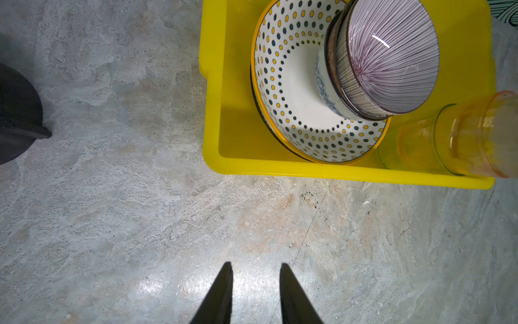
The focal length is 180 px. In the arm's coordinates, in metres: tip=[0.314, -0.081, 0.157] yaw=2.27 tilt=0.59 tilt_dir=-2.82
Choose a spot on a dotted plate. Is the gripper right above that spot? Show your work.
Dotted plate: at (324, 137)
Spot straight below the gripper: (225, 217)
Gap right in the picture: about 0.126 m
Gap up in the picture: about 0.097 m
Picture right, in the arm's axes = (cos(yaw), sin(yaw)) = (cos(2.27), sin(2.27)) = (-0.644, 0.765)
Picture up, in the arm's axes = (-sin(yaw), cos(yaw)) = (-0.765, -0.644)
Move = gap right * picture right + gap up * picture up = 0.126 * (-0.644, 0.765) + 0.097 * (-0.765, -0.644) = (-0.155, 0.034) m
New position = tip + move = (0.314, -0.081) + (-0.155, 0.034) = (0.159, -0.047) m
Distance to move = sqrt((-0.155)^2 + 0.034^2) = 0.159 m
Lined up (within 0.02 m)? 0.159 >= 0.02, so no
